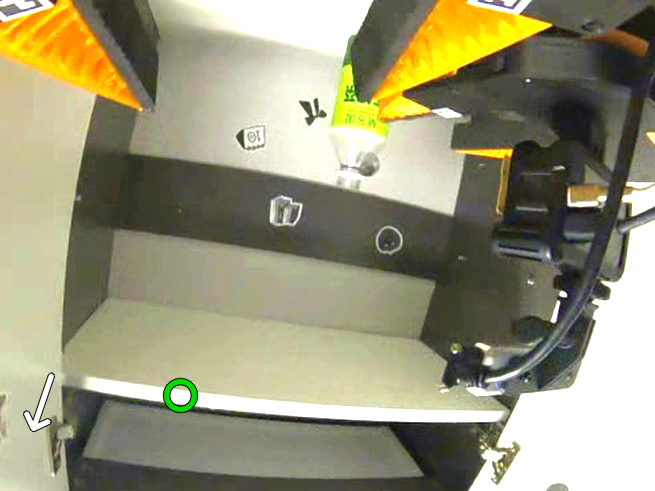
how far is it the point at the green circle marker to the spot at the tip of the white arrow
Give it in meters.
approx. 0.136m
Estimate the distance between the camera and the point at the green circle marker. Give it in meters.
approx. 0.330m
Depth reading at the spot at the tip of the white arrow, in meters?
approx. 0.220m
